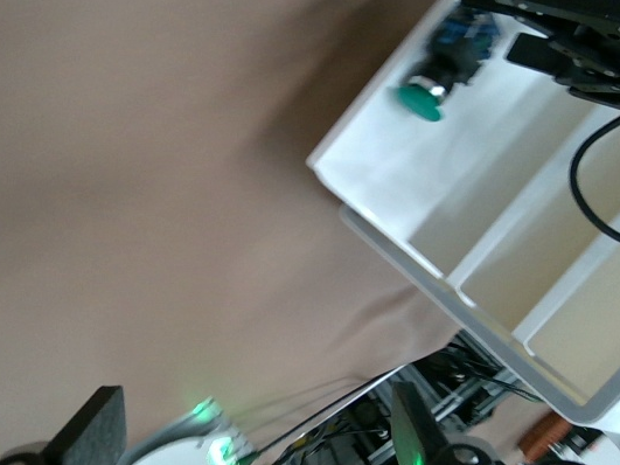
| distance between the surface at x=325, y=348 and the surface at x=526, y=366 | 34 centimetres |
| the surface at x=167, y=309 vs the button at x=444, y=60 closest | the button at x=444, y=60 |
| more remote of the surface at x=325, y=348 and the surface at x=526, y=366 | the surface at x=325, y=348 |
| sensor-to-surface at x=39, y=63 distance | 27 centimetres |
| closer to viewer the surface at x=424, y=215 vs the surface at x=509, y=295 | the surface at x=509, y=295 |
